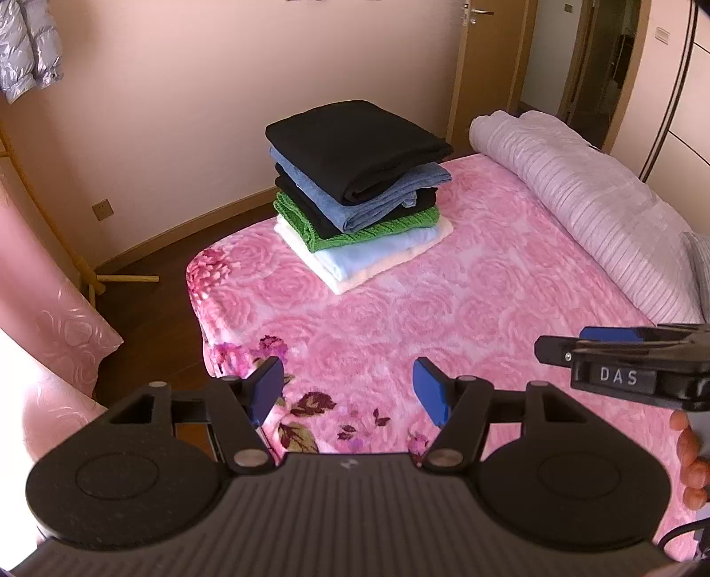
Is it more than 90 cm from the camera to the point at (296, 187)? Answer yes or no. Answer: no
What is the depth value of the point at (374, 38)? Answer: 131.0 cm
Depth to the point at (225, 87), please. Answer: 116.0 cm
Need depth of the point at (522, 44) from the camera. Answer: 154.8 cm
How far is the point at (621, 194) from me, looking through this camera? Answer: 75.6 cm
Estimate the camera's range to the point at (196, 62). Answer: 100.6 cm
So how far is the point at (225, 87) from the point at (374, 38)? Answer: 76.8 cm
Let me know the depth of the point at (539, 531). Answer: 3.6 cm
